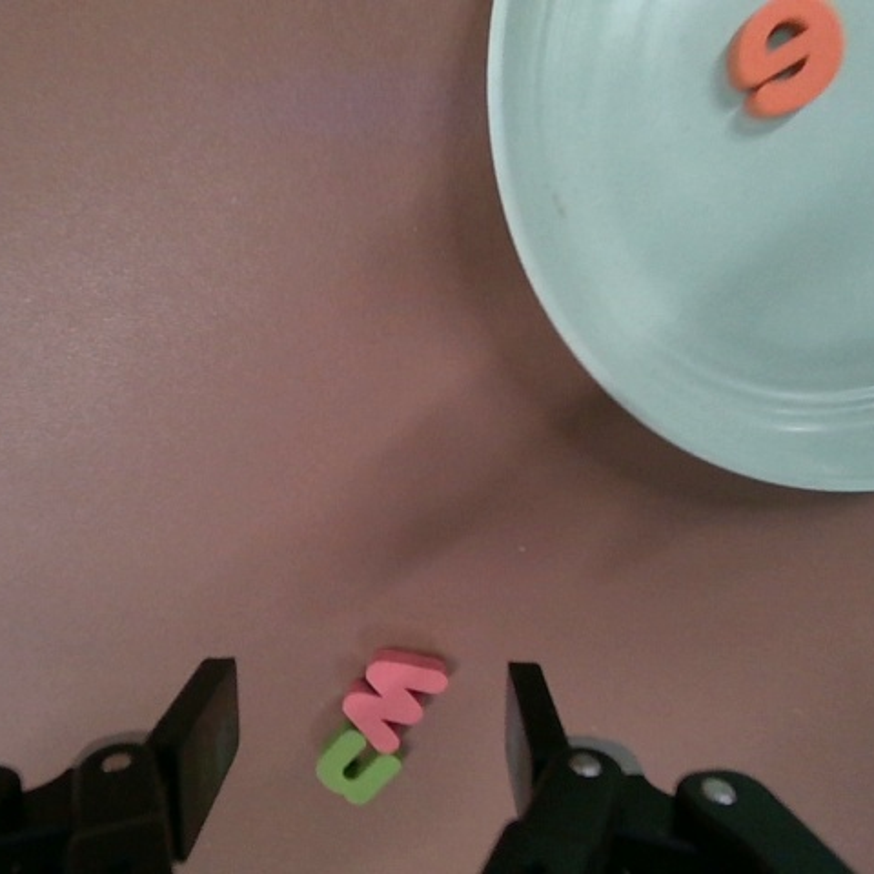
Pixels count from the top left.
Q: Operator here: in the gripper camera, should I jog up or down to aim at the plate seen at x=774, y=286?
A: Up.
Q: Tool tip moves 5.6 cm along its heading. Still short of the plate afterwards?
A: No.
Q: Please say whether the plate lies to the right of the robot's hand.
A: Yes.
